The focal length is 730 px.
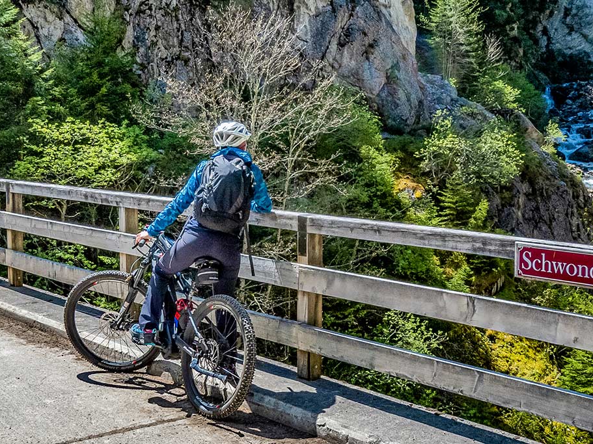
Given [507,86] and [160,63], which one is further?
[507,86]

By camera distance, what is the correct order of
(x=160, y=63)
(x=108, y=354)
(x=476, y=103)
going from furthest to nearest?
1. (x=476, y=103)
2. (x=160, y=63)
3. (x=108, y=354)

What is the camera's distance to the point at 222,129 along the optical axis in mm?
4680

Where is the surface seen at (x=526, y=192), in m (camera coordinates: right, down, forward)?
(11.64, -1.48, 35.90)

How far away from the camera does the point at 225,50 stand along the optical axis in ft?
105

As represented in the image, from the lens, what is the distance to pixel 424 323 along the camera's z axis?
21034 millimetres

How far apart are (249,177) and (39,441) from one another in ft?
6.50

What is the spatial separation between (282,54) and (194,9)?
237 inches

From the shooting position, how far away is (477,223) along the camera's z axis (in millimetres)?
29826

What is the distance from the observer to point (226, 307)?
464 centimetres

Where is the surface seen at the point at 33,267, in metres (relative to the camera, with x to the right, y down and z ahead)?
(-2.80, 0.49, 8.08)

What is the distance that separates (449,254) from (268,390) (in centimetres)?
2274

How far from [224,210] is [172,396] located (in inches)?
58.5

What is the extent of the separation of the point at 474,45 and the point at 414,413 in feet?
176

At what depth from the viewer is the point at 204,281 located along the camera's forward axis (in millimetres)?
4868

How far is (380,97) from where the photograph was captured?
3676 cm

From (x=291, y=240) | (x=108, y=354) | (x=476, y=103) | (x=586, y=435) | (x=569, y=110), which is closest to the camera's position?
(x=108, y=354)

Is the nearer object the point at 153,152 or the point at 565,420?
the point at 565,420

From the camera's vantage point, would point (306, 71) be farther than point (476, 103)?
No

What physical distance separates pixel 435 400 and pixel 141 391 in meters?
15.1

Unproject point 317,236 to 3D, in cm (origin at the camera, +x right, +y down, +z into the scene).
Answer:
(15, 10, 510)

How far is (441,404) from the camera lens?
18.4 m

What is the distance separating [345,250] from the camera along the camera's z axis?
2251 cm
